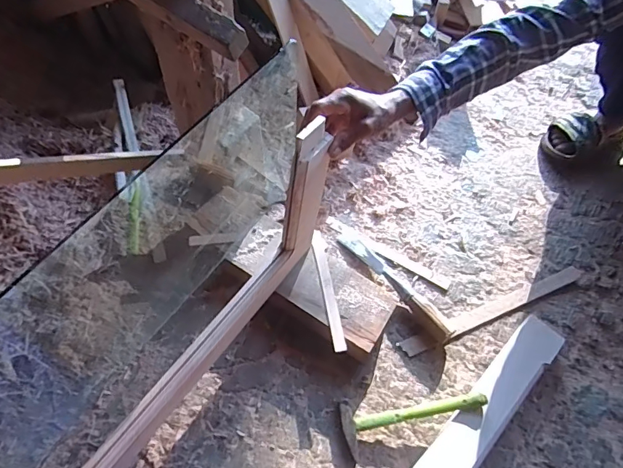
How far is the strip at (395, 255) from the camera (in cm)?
90.8
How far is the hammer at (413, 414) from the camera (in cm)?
71.9
